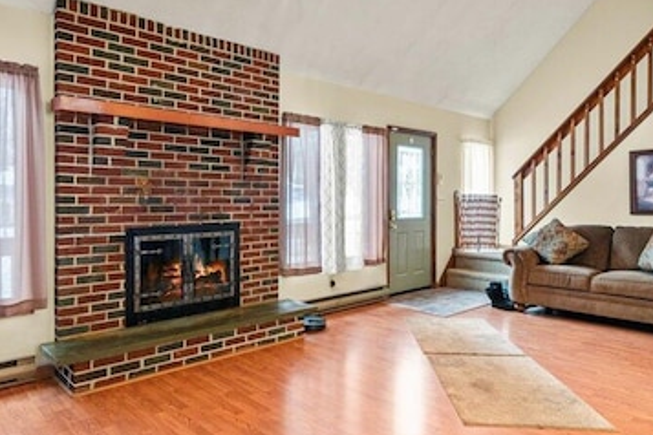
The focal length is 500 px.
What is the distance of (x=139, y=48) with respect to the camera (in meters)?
3.63

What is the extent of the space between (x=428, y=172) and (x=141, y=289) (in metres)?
4.12

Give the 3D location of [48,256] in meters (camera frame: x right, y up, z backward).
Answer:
(-1.91, -0.27, -3.26)

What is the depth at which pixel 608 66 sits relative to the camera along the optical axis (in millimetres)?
6367

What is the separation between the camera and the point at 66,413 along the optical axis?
9.14 feet

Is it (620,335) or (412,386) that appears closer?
(412,386)

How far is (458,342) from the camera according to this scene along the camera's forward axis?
4351 mm

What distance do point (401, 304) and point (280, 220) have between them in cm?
188

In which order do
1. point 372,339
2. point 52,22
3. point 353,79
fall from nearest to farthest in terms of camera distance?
point 52,22 < point 372,339 < point 353,79

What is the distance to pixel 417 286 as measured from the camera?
6.48 metres

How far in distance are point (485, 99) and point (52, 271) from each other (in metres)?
5.96

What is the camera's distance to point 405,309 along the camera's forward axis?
5508mm

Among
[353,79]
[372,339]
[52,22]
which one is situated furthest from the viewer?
[353,79]

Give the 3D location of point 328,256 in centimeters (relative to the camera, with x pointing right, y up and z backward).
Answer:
(0, -40, -523)

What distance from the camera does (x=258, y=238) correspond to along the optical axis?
455 cm

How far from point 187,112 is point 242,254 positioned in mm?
1355

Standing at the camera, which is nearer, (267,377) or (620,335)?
(267,377)

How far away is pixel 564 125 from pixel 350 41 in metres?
3.38

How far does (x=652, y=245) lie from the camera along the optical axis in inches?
203

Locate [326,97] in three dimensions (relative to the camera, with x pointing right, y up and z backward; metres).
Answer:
(-0.02, 1.28, -5.19)

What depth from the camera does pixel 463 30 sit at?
18.1 ft

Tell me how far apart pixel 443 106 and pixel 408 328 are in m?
3.27

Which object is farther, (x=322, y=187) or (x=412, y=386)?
(x=322, y=187)
